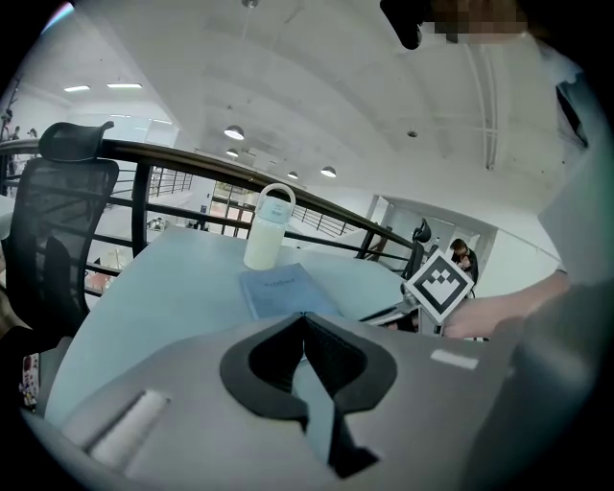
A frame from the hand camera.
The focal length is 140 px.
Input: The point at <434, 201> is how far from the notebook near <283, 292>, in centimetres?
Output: 449.5
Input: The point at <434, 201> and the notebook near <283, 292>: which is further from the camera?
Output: point at <434, 201>
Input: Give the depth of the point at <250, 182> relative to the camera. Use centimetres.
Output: 56.1
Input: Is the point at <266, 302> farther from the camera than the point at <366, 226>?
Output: no
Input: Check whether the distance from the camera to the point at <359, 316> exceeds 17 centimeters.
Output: yes
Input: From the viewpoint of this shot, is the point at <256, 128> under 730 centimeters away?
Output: yes
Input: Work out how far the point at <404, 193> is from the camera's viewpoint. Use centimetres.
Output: 355.3
